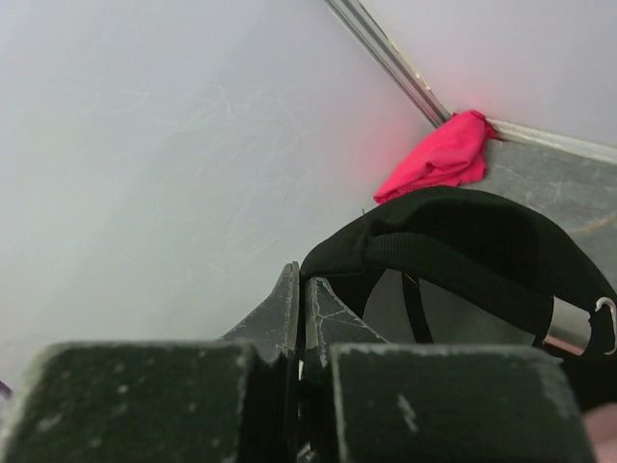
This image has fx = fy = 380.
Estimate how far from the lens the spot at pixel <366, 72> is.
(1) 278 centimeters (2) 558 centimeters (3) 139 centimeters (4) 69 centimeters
(4) 69 centimeters
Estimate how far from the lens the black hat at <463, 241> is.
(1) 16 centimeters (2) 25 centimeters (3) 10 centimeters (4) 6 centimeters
(1) 16 centimeters
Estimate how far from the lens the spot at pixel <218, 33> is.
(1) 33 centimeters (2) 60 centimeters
(2) 60 centimeters
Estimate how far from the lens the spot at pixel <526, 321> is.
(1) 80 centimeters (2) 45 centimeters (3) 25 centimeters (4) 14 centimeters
(4) 14 centimeters
